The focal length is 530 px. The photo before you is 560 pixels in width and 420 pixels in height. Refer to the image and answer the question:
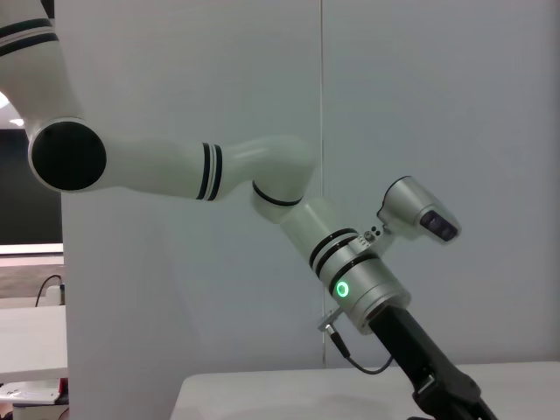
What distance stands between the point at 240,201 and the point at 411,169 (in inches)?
10.38

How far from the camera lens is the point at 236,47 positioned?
2.530 feet

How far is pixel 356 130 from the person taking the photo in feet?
2.602

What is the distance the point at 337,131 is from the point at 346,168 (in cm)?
5.7

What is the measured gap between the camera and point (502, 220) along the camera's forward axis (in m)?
0.820

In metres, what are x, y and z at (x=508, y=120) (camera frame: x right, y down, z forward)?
(0.339, -0.139, 0.813)

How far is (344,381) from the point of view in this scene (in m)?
0.719

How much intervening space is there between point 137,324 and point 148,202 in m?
0.178

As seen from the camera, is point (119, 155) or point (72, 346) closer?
point (119, 155)

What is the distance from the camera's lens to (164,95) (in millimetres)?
765

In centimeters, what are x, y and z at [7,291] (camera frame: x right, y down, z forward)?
(-170.9, 49.3, 328.4)

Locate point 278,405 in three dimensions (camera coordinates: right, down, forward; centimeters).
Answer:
(-0.9, 23.3, 63.9)

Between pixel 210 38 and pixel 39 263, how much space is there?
11.736 ft

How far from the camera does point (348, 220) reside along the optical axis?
0.799 meters

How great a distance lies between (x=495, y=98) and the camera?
809mm

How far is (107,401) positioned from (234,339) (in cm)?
20.3

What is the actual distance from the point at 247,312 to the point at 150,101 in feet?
1.113

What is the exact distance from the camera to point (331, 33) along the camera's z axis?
0.782m

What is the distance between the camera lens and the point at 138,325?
2.548 ft

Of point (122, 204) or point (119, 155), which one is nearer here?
point (119, 155)

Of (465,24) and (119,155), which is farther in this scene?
(465,24)
